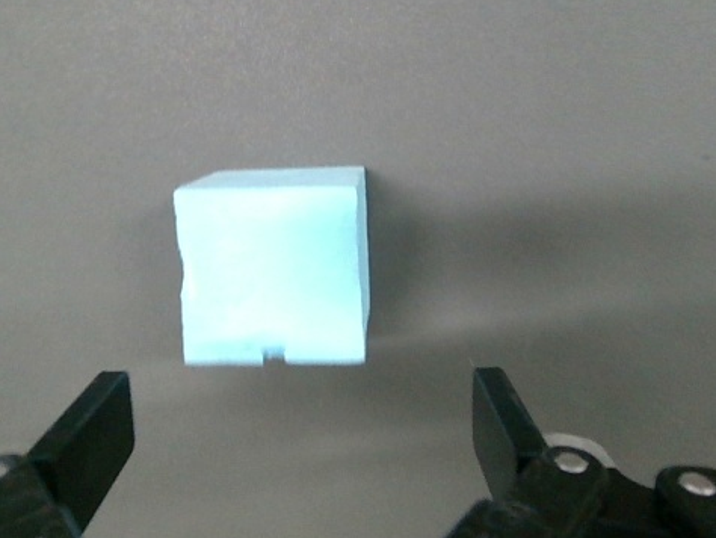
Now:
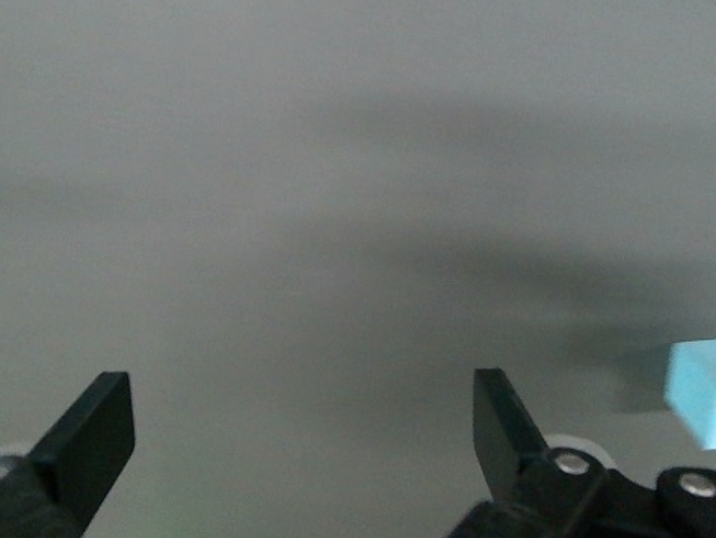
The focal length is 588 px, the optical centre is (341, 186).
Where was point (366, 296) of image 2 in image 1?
out of view
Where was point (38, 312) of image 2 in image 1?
[382, 463]
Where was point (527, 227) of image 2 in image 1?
out of view
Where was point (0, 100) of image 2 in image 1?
[275, 82]
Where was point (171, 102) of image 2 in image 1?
out of view
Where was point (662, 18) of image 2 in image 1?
out of view
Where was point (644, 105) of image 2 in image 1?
out of view
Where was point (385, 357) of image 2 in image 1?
out of view
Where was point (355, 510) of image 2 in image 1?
out of view
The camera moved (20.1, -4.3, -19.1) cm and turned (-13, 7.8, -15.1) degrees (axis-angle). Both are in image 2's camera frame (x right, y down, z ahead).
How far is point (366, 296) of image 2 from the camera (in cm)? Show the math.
In image 1: out of view, so can't triangulate
Estimated depth ≈ 46.6 cm
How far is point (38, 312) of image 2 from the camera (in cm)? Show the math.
In image 1: (382, 463)
Lens distortion: small
Corrected for the turn = (382, 463) rotated by (13, -7.8, 15.1) degrees = (250, 307)
Disparity in x = 250 - 38 = 212 px
Pixels from centre = 250 - 341 = -91 px
Depth = (focal length × move right - pixels from centre × move ahead) / disparity = (588 × 20.1 - (-91) × (-19.1)) / 212 = (11818.8 - 1738.1) / 212 = 10080.7 / 212 = 47.6 cm
